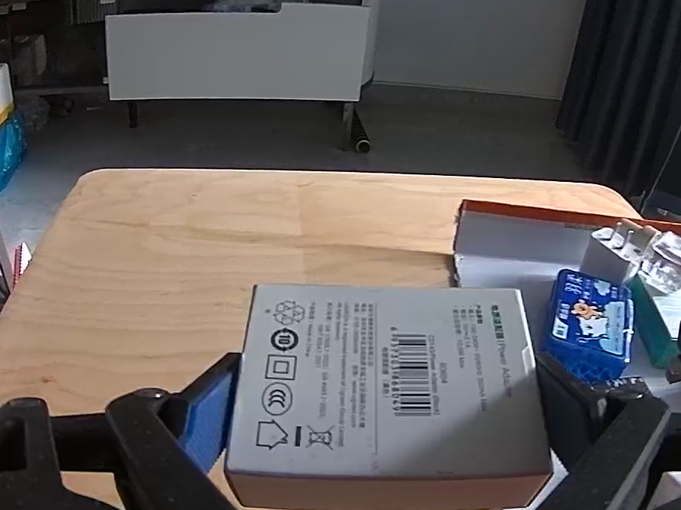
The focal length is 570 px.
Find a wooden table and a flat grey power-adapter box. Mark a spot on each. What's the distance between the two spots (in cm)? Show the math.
Wooden table: at (209, 248), depth ≈ 42.3 cm
Flat grey power-adapter box: at (387, 386), depth ≈ 12.9 cm
Difference across the image ≈ 14.0 cm
Depth difference = 42.3 - 12.9 = 29.4 cm
Total distance = √(difference across the image² + depth difference²) = √(14.0² + 29.4²) = 32.6 cm
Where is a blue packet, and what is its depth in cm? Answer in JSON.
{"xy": [591, 316], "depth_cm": 35.3}
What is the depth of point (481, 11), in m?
1.589
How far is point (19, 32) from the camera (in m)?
1.174
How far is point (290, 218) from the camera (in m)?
0.470
